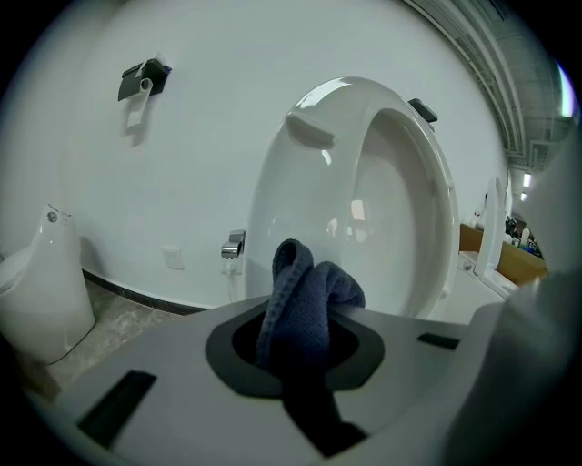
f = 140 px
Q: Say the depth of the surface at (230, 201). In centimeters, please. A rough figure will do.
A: Approx. 42 cm.
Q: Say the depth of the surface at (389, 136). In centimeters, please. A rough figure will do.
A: Approx. 15 cm.
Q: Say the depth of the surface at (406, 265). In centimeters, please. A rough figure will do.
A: Approx. 18 cm.
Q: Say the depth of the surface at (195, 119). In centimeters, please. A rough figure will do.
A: Approx. 32 cm.
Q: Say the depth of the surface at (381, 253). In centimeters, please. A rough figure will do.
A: Approx. 17 cm.
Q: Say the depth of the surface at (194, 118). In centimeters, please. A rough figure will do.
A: Approx. 31 cm.
